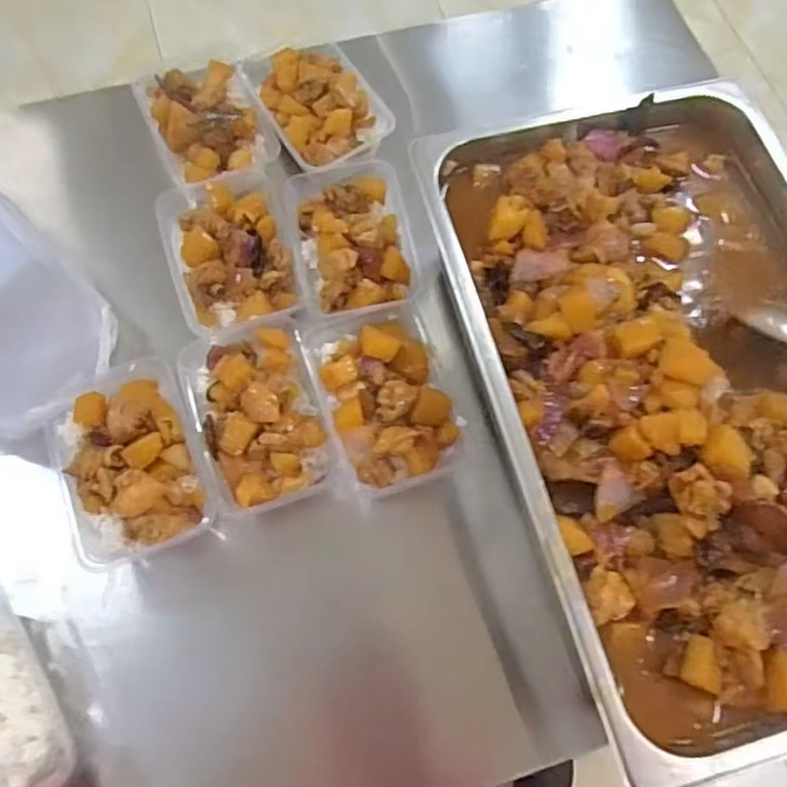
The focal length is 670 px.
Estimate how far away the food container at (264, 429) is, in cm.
59.9
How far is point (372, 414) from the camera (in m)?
0.58
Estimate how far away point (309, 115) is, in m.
0.70
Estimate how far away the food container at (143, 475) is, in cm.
57.5
